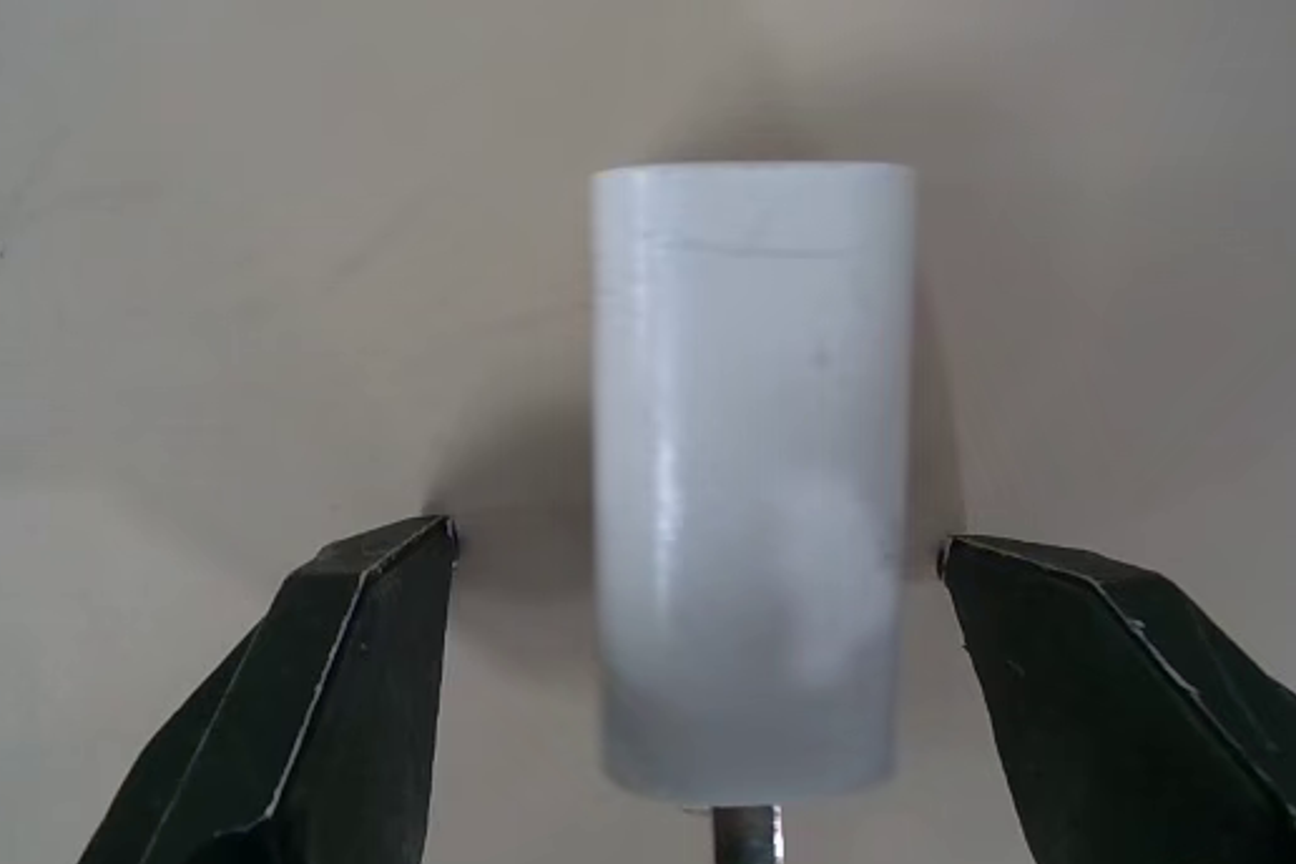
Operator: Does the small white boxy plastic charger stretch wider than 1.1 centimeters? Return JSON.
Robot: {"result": true}
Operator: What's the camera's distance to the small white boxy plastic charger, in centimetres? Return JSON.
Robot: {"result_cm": 8.2}
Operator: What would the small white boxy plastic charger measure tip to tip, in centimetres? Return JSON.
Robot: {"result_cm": 5.4}
